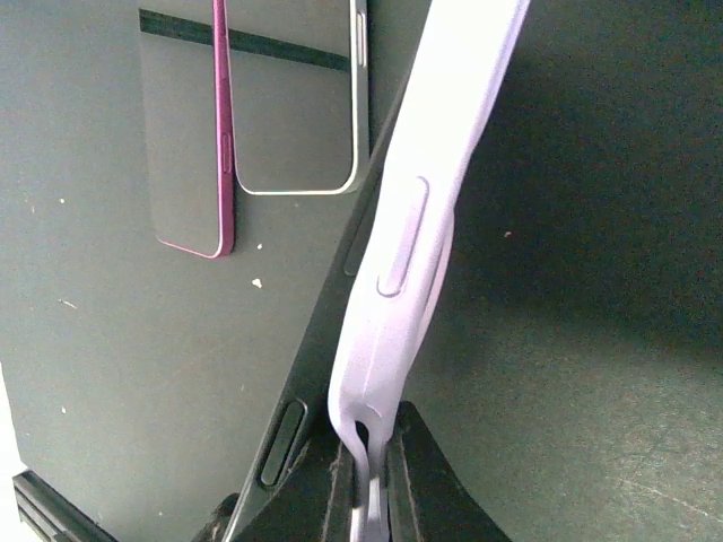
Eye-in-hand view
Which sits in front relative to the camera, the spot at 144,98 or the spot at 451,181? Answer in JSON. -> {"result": "spot at 451,181"}
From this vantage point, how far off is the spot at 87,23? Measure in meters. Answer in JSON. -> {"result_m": 0.281}
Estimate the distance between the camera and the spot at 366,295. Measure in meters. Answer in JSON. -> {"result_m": 0.069}
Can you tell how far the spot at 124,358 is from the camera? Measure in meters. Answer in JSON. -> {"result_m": 0.322}
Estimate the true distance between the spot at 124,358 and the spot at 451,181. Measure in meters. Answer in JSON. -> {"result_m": 0.326}
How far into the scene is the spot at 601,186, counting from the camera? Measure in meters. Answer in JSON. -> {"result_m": 0.112}
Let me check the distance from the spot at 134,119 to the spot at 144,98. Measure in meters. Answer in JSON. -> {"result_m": 0.026}
